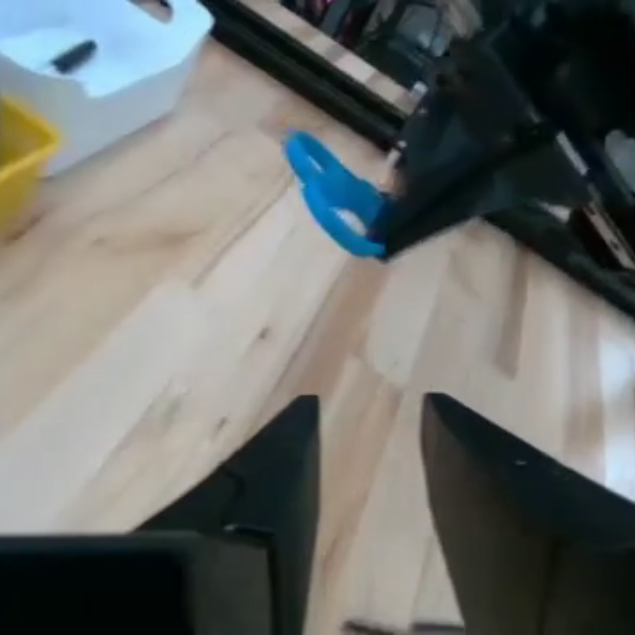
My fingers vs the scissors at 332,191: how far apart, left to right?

0.8 cm to the left.

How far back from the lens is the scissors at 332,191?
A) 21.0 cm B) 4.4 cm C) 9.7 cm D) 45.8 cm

A)

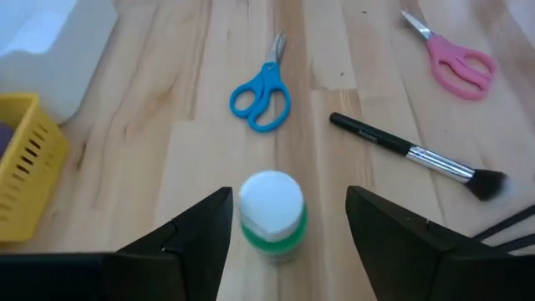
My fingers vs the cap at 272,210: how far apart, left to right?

0.9 cm to the left.

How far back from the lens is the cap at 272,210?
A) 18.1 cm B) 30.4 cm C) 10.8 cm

C)

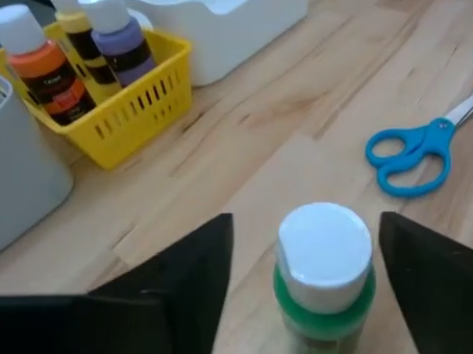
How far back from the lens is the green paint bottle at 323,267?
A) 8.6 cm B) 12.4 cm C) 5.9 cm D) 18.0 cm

A)

